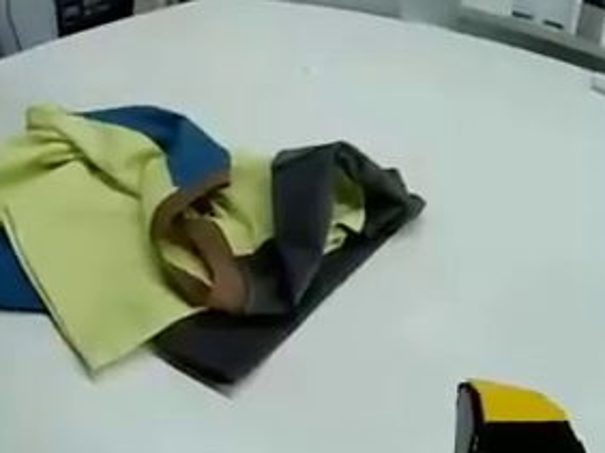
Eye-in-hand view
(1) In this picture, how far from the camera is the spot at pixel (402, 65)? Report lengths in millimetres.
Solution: 693 millimetres
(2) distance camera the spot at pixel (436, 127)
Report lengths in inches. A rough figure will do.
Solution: 20 inches
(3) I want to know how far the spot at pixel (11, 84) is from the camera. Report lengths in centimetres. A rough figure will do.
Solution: 50 centimetres
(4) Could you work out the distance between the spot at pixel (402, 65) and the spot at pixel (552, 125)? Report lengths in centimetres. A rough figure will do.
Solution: 26 centimetres
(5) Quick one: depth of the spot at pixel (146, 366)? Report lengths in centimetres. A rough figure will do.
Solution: 21 centimetres
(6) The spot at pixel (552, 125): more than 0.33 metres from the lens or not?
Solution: yes
